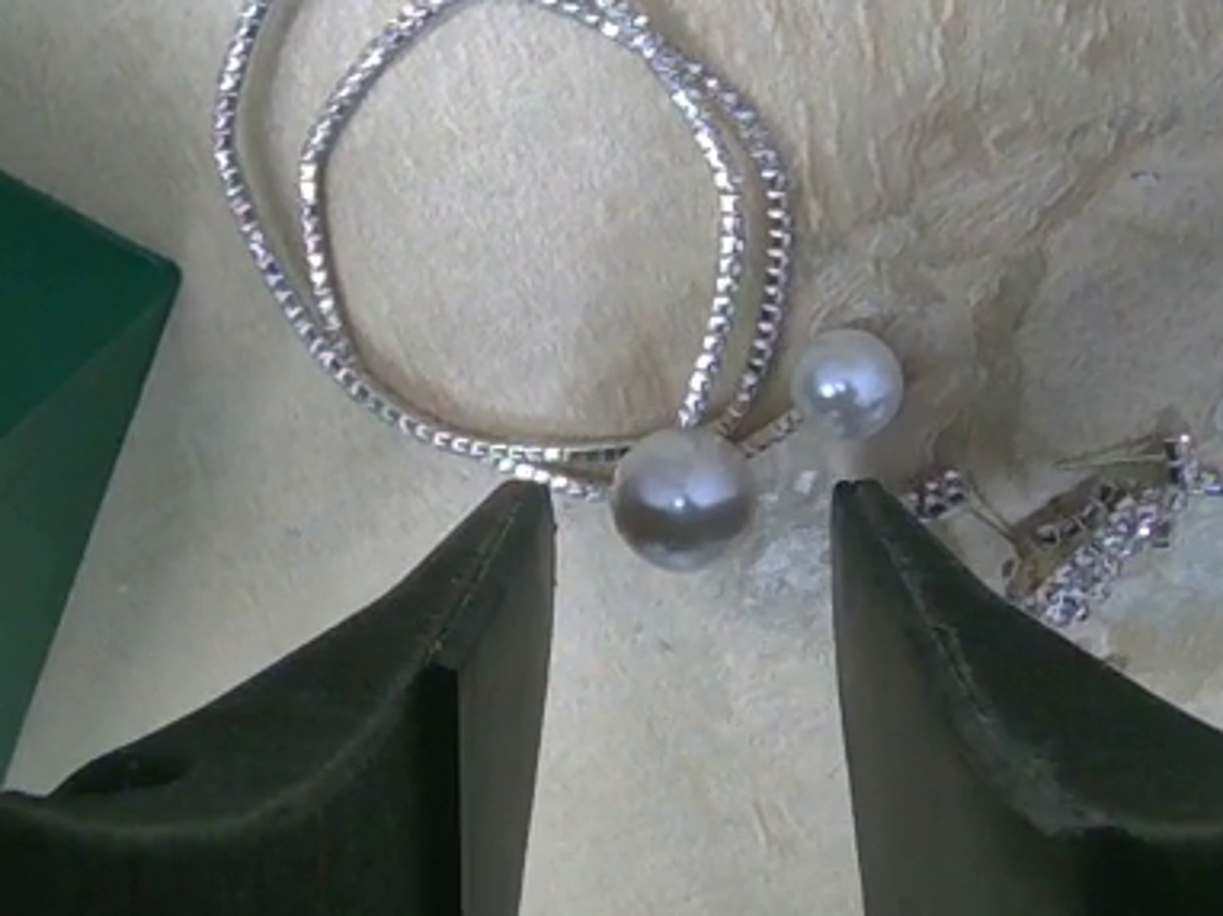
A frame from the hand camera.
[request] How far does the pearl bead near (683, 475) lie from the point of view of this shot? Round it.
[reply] 14 centimeters
